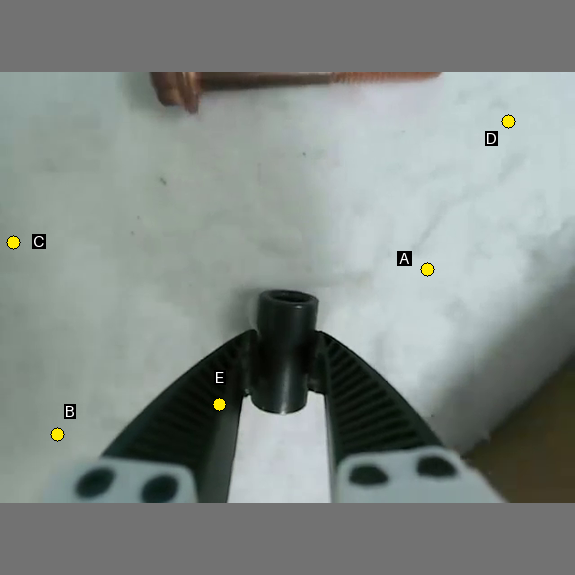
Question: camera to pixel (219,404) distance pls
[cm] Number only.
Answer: 9.3

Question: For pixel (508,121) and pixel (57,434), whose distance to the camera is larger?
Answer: pixel (57,434)

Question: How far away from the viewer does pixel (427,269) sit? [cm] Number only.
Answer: 14.6

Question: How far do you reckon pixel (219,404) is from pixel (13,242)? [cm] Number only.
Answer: 9.5

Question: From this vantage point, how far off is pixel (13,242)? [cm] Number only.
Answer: 13.3

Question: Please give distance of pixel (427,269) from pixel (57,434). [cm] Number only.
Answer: 15.2

